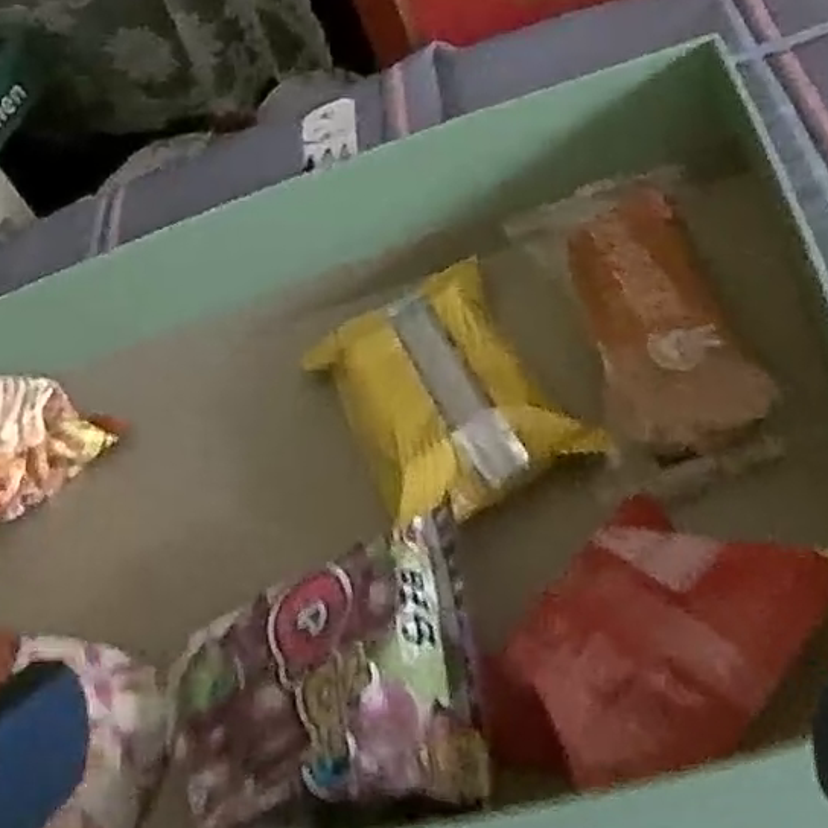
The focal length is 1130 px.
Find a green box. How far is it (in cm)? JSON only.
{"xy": [423, 198], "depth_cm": 38.5}
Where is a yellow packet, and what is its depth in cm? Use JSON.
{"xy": [449, 419], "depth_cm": 32.3}
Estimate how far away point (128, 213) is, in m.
0.539
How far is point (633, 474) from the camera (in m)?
0.286
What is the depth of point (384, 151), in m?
0.374
